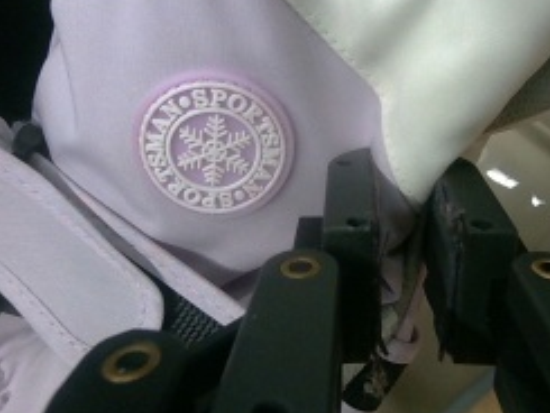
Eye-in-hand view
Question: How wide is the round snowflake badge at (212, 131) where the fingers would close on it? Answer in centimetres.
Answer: 2.7 centimetres

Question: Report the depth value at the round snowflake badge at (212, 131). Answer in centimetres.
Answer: 8.6 centimetres

